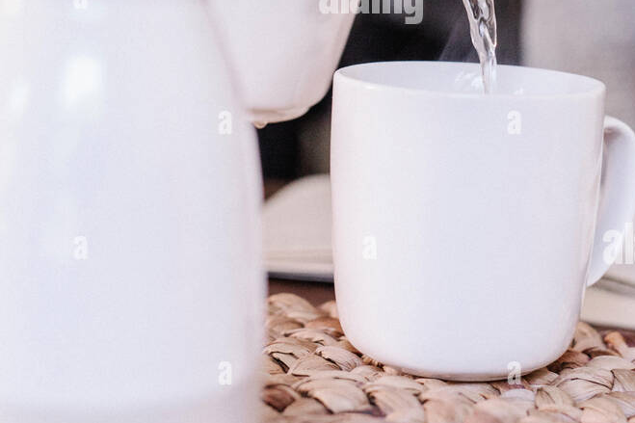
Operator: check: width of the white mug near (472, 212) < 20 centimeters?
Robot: Yes.
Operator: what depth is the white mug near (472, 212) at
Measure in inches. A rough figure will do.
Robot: Somewhere near 18 inches.
